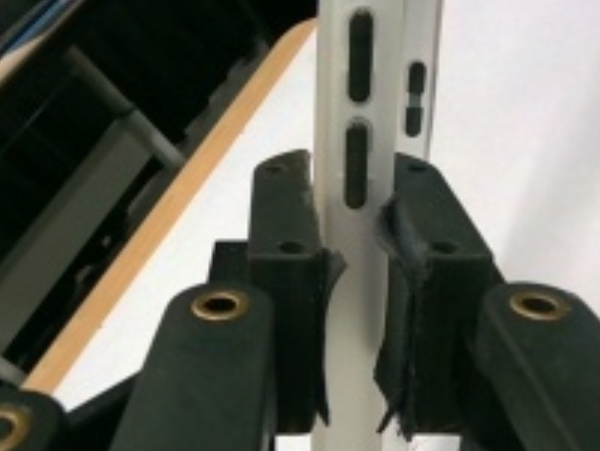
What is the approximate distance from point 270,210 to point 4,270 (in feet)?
5.627

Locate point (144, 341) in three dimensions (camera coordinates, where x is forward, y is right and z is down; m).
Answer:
(0.416, -0.100, 0.075)

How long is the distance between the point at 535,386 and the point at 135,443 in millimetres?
39

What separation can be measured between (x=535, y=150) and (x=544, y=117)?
23 millimetres

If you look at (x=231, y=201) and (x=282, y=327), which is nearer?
(x=282, y=327)

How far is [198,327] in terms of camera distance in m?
0.074

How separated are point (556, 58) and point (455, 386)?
316 mm

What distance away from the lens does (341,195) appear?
0.097m

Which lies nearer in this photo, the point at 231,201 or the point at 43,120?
the point at 231,201

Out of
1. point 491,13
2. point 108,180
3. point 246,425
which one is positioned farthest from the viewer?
point 108,180

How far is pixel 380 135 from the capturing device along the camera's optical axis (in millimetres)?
95

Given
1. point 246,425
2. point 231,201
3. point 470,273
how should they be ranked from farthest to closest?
1. point 231,201
2. point 470,273
3. point 246,425

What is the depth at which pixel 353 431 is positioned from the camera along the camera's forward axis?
10.2cm

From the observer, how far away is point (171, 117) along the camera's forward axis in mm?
2372

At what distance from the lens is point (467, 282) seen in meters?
0.084

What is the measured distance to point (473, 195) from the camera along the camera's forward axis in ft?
1.061

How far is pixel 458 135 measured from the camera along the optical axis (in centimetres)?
36.4

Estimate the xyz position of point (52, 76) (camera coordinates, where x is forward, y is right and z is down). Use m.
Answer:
(1.802, -0.690, -0.416)

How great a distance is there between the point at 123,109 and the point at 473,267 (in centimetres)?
179.2

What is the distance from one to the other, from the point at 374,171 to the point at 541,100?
0.912ft

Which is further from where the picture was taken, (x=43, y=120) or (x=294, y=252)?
(x=43, y=120)

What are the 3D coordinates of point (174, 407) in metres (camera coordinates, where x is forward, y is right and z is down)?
(0.062, -0.012, 0.017)

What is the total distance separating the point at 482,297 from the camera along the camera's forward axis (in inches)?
3.19
